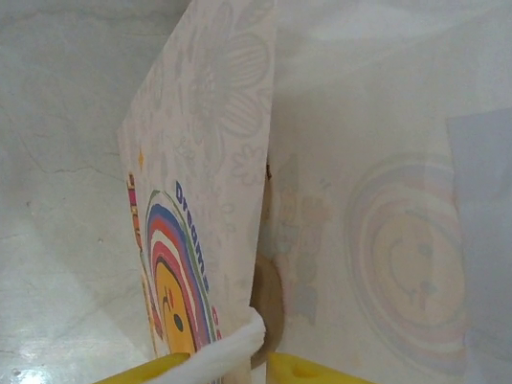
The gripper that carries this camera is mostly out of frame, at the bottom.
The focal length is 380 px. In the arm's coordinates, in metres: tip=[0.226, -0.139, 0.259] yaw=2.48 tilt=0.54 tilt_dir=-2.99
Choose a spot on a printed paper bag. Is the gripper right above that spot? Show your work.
Printed paper bag: at (226, 83)
Going straight down, the gripper lands at: (117, 255)
Offset right in the picture ≈ -0.001 m
Offset up in the picture ≈ 0.069 m
Picture right, in the arm's axes = (cos(yaw), sin(yaw)) = (cos(2.48), sin(2.48)) = (-0.789, 0.614)
Picture up, in the arm's axes = (-sin(yaw), cos(yaw)) = (-0.614, -0.789)
Move = offset right × picture right + offset up × picture up = -0.001 × (-0.789, 0.614) + 0.069 × (-0.614, -0.789) = (-0.042, -0.055) m
Goal = tip + move = (0.226, -0.139) + (-0.042, -0.055) = (0.184, -0.194) m
Distance to move = √((-0.042)² + (-0.055)²) = 0.069 m
Lined up (within 0.02 m)? 0.069 ≥ 0.02, so no
